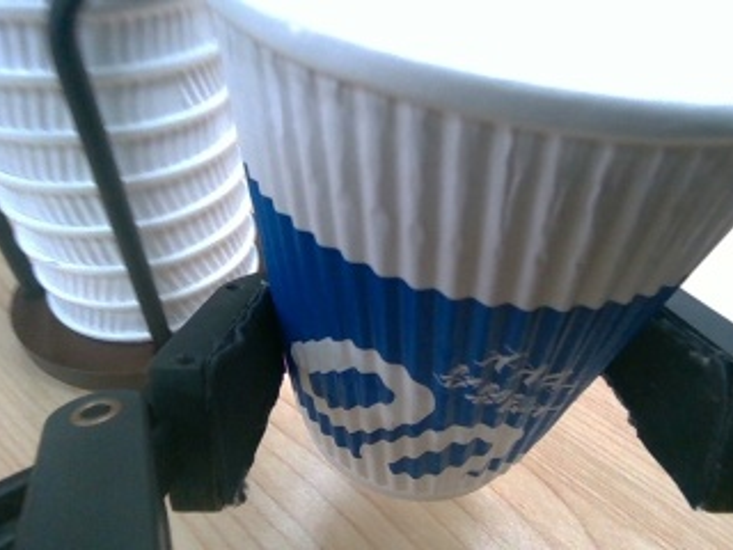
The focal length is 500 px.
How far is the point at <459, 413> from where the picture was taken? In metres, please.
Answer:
The point at <459, 413> sits about 0.068 metres away.
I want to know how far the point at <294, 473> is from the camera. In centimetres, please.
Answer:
It's 15.6 centimetres away.
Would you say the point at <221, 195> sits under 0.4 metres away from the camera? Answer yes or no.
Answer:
yes
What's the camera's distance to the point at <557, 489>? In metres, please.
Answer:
Looks like 0.151 metres.
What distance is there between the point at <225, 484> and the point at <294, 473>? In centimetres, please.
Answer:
~9.1 centimetres
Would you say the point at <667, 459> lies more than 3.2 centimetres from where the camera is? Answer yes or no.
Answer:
yes
